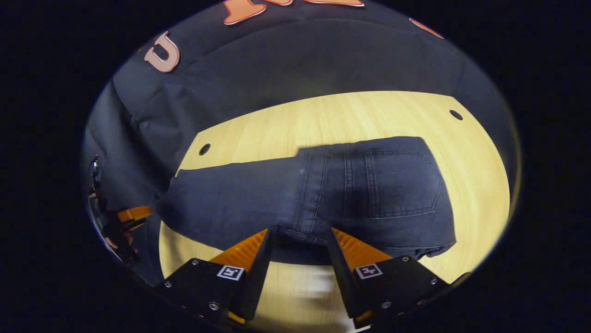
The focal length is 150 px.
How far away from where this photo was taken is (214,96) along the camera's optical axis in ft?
1.372

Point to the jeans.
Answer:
(323, 194)

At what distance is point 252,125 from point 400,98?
500 mm

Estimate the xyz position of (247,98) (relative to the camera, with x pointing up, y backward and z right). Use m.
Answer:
(0.282, -0.437, -0.170)

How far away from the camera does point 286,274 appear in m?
0.177

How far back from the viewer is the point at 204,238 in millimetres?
236

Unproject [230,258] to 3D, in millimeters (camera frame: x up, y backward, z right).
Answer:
(-76, -85, -50)

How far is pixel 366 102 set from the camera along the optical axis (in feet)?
1.168

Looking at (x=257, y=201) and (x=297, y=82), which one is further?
(x=297, y=82)

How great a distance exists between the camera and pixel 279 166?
0.281 meters

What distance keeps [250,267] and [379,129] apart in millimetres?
360

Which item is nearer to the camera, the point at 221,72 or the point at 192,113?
the point at 221,72

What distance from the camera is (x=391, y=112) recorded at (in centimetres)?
31.1

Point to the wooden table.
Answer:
[323,115]

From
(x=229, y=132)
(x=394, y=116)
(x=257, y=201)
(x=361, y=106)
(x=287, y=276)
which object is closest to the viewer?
(x=287, y=276)

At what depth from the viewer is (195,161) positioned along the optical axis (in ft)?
1.531

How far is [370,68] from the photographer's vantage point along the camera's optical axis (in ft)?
0.936

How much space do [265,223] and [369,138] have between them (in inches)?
10.93

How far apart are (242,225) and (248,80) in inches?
17.55
